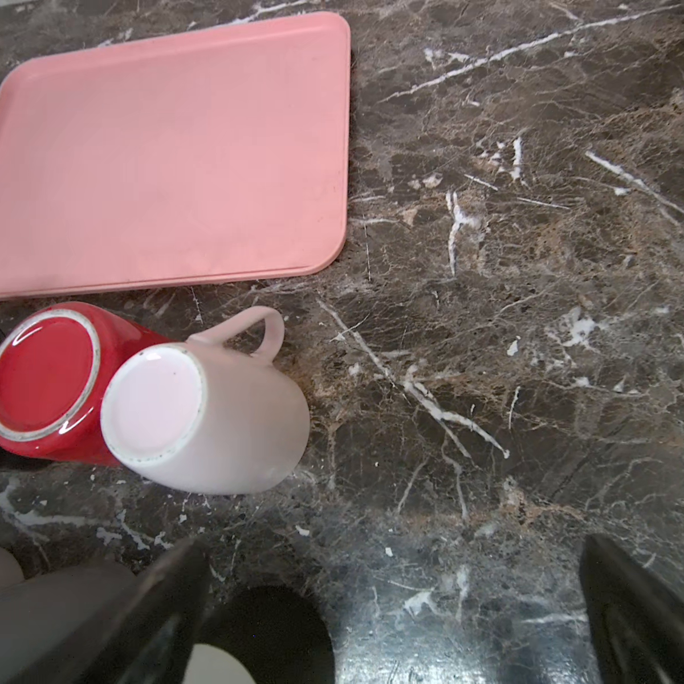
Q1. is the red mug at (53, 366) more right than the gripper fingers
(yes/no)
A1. no

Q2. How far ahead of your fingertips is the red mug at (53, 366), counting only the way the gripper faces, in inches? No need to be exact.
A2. 5

